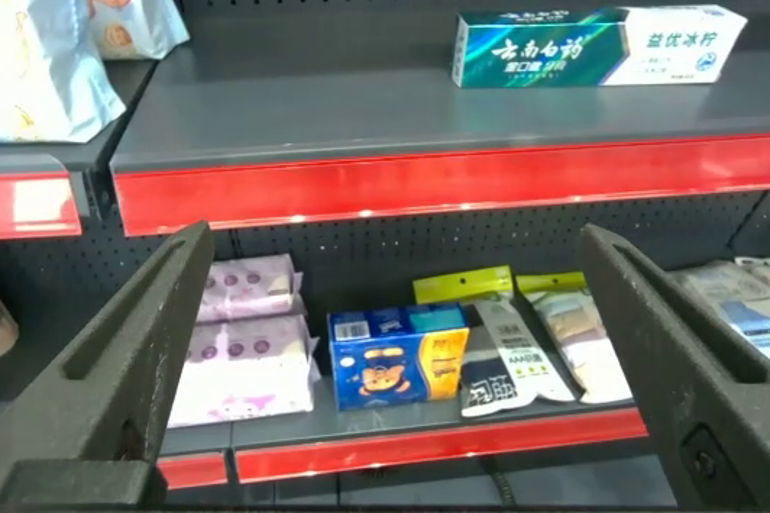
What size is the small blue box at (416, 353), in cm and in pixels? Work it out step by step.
Real size ≈ 15.9 cm
Edges: (331, 362), (464, 349)
Size in the image = √((464 - 331)² + (362 - 349)²) = 134 px
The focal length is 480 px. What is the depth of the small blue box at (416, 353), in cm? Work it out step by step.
Distance from the camera = focal length · real size / size in the image = 480 · 15.9 / 134 = 57.0 cm
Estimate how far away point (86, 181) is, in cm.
31.1
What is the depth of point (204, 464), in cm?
60.7
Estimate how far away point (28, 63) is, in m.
0.292
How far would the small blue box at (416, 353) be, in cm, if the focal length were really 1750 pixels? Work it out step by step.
Distance from the camera = focal length · real size / size in the image = 1750 · 15.9 / 134 = 207.6 cm
